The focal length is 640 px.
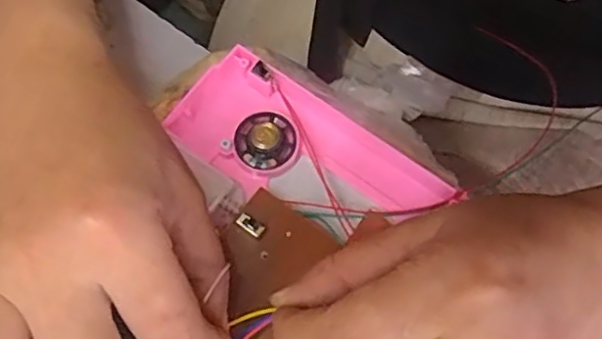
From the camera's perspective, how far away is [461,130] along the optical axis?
1.330 feet

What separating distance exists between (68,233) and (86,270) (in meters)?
0.012

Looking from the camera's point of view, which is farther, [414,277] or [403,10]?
[403,10]

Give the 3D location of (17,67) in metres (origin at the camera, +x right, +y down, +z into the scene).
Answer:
(-0.099, -0.036, 0.225)

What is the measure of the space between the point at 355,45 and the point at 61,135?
254mm

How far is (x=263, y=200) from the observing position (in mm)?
279

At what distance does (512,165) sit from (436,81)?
11.8cm

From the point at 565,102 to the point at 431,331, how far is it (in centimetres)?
25.9

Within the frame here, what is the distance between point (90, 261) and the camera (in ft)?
0.608

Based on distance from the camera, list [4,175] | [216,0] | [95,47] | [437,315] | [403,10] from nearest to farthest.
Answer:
[437,315], [4,175], [95,47], [403,10], [216,0]

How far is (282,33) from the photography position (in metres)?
0.442

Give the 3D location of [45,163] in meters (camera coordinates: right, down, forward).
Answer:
(-0.080, -0.002, 0.199)

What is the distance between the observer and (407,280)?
0.188m

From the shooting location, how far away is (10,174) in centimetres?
20.3

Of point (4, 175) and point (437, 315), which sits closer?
point (437, 315)

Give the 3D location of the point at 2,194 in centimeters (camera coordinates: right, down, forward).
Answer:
(-9.4, 0.8, 20.2)

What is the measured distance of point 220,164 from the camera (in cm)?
29.6

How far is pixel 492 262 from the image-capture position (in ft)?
0.607

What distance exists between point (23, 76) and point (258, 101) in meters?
0.113

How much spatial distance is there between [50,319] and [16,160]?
54 millimetres

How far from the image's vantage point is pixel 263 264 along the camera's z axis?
10.61 inches

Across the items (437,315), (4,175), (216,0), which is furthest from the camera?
(216,0)

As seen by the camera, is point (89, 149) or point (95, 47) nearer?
point (89, 149)
